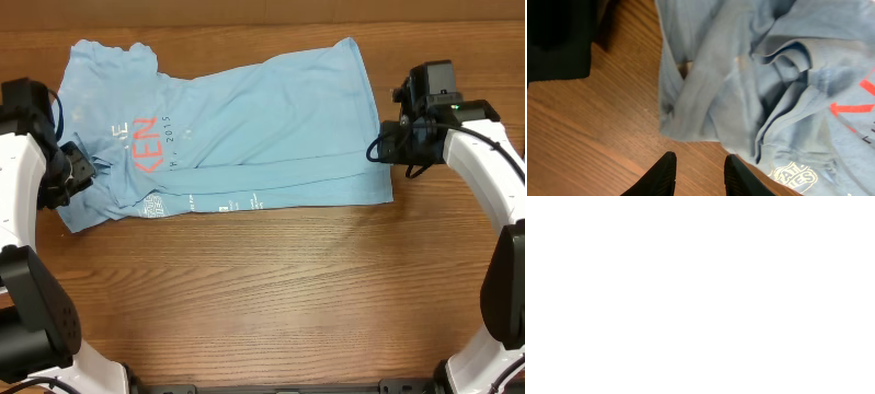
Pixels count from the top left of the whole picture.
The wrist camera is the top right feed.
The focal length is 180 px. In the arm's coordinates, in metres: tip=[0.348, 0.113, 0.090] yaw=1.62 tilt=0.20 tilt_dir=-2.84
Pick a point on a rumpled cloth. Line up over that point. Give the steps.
Rumpled cloth: pixel (744, 82)
Where the gripper would land: (705, 106)
Error right in the image ≈ 0.037 m
Error up in the image ≈ 0.029 m
Image right, in the arm's axes = (cos(yaw), sin(yaw)) = (cos(1.62), sin(1.62)) = (-0.049, 0.999)
Image up, in the arm's axes = (-sin(yaw), cos(yaw)) = (-0.999, -0.049)
Move = error right × image right + error up × image up = 0.037 × (-0.049, 0.999) + 0.029 × (-0.999, -0.049) = (-0.031, 0.036) m
Target = tip + move = (0.348, 0.113) + (-0.031, 0.036) = (0.317, 0.149) m
Length of the move = √((-0.031)² + 0.036²) = 0.048 m
Lined up before the move (within 0.02 m)? 0.048 ≥ 0.02, so no
